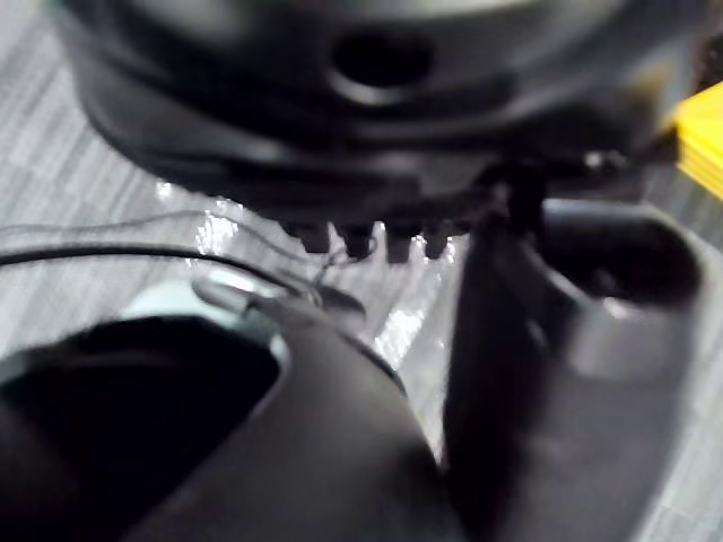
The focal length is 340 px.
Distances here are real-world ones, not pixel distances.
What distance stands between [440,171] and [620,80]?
0.072 feet

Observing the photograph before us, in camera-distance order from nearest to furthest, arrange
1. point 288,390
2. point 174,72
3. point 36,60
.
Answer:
point 174,72 < point 288,390 < point 36,60

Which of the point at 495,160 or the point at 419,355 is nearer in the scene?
the point at 495,160

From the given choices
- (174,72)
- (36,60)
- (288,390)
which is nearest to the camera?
(174,72)

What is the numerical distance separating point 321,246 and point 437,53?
0.07m

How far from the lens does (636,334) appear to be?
38 mm

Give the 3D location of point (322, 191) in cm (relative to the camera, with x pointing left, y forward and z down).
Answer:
(0.8, 5.2, -1.5)

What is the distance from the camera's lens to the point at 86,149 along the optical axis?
0.62 metres

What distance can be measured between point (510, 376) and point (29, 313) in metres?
0.90

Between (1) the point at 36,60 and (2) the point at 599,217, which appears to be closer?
(2) the point at 599,217

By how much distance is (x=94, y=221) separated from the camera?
0.64m

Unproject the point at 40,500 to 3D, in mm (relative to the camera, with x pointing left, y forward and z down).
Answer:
(50, 48, 32)

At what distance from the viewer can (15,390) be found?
0.154ft

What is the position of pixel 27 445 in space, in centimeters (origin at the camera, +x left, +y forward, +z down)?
(5.8, 5.5, 2.6)

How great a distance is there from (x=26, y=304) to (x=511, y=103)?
2.977ft

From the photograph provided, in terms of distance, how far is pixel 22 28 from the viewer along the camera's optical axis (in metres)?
0.61

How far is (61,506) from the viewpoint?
0.162 ft

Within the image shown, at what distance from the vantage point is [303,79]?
0.126 feet

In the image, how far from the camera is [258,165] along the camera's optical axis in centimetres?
4.9

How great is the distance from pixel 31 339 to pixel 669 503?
4.446ft

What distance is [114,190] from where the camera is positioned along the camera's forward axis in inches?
24.84

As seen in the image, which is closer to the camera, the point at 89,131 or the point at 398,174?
the point at 398,174

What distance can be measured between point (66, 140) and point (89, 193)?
0.350 ft
